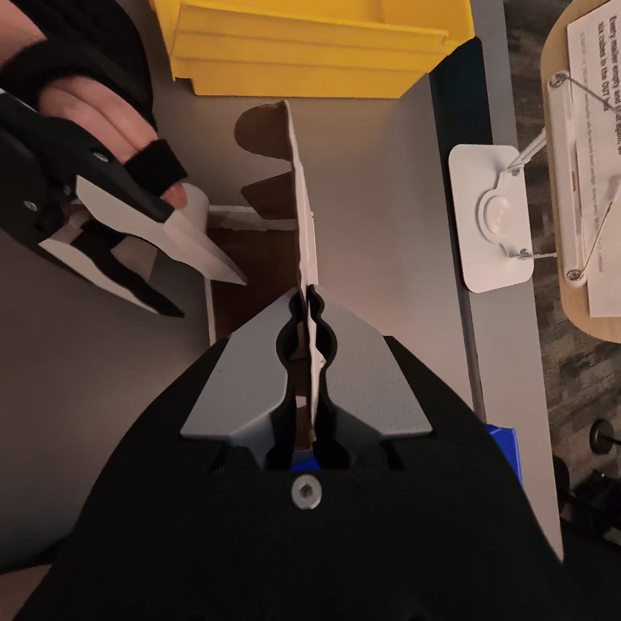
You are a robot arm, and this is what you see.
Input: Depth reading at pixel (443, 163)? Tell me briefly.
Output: 38.8 cm, roughly.
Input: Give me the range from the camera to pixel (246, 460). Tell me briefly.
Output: Depth: 5.8 cm.
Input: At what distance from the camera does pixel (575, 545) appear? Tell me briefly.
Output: Around 57.6 cm.
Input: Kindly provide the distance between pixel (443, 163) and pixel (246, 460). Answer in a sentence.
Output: My estimate is 46.7 cm.
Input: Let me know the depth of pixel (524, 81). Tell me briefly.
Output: Around 154.0 cm.
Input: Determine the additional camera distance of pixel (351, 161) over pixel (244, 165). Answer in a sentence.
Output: Pixel (351, 161) sits 4.6 cm further back.
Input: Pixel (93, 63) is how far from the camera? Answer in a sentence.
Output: I'd say 16.7 cm.
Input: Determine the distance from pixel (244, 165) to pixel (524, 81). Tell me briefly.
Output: Best guess: 218.3 cm.
